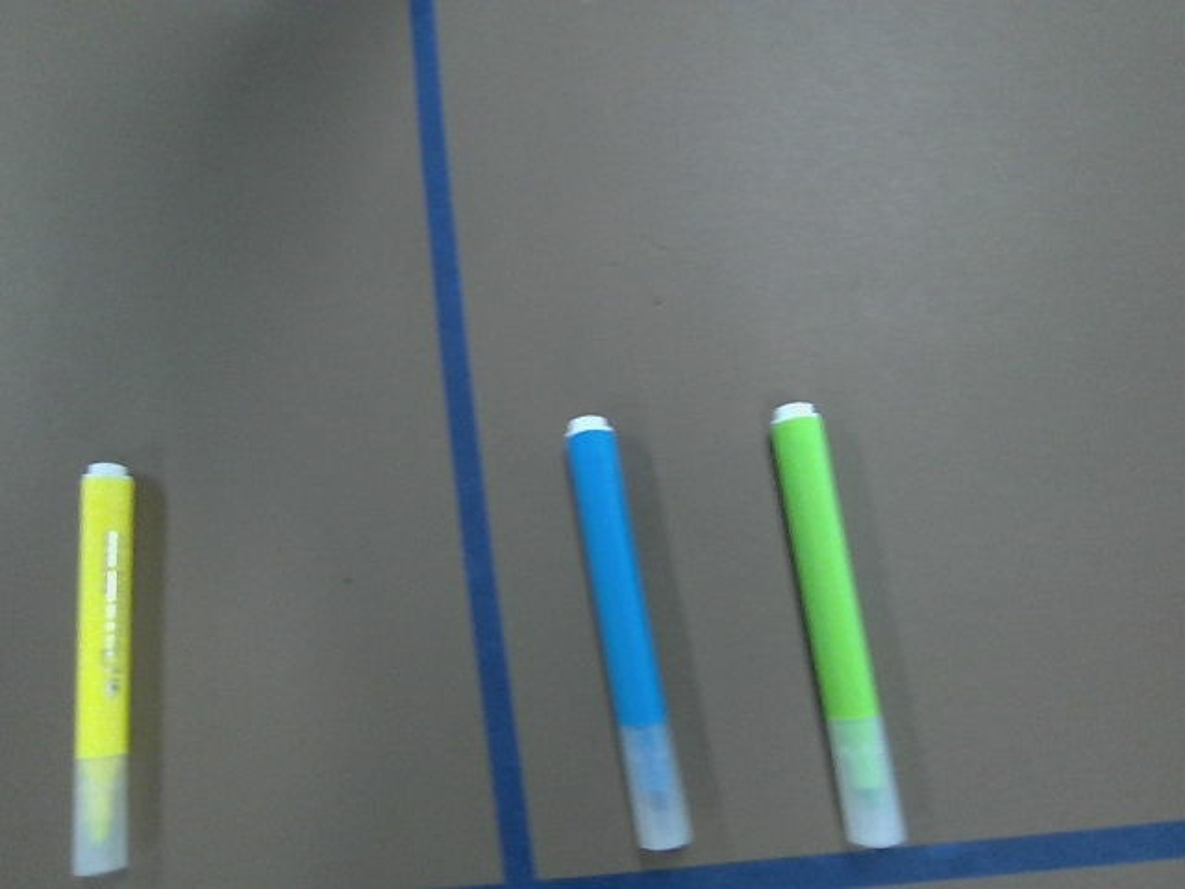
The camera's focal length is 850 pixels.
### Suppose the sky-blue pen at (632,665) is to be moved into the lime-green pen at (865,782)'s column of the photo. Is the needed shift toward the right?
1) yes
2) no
1)

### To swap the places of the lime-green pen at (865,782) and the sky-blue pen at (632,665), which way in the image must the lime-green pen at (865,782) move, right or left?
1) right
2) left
2)

